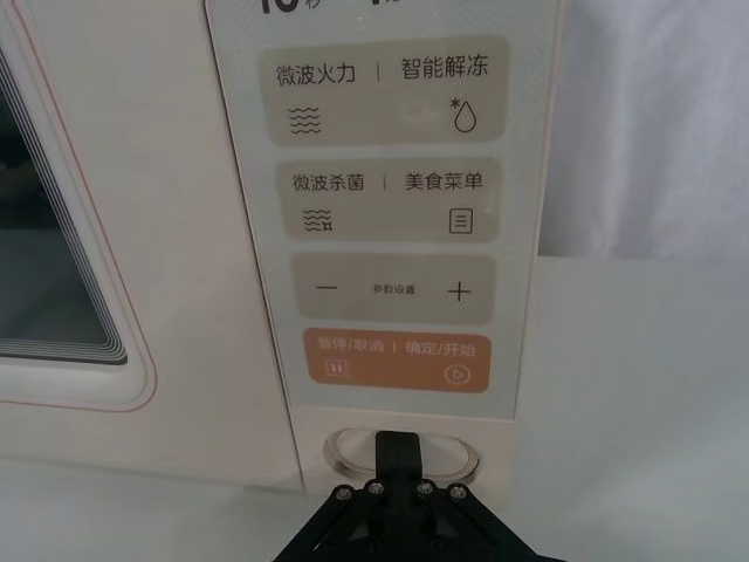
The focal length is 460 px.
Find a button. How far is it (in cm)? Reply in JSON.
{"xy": [376, 287], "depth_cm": 13.6}
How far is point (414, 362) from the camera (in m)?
0.148
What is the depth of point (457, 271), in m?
0.129
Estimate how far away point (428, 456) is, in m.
0.171
